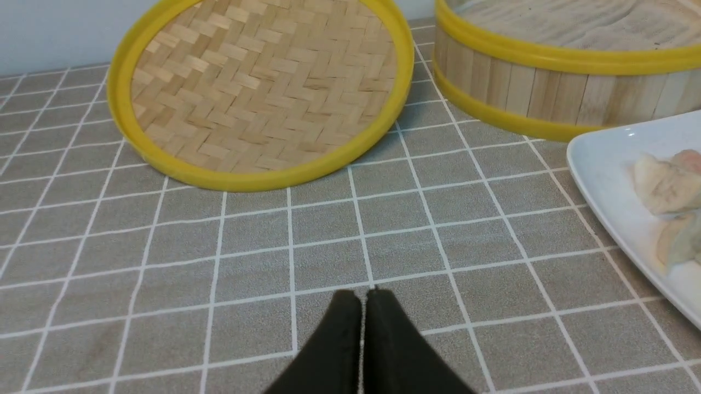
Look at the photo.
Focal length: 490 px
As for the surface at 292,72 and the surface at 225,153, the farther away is the surface at 292,72.
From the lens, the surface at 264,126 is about 41.4 cm away.
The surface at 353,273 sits 30.3 cm from the camera.
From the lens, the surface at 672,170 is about 31.3 cm away.
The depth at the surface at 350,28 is 46.1 cm.
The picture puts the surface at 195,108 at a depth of 42.3 cm.
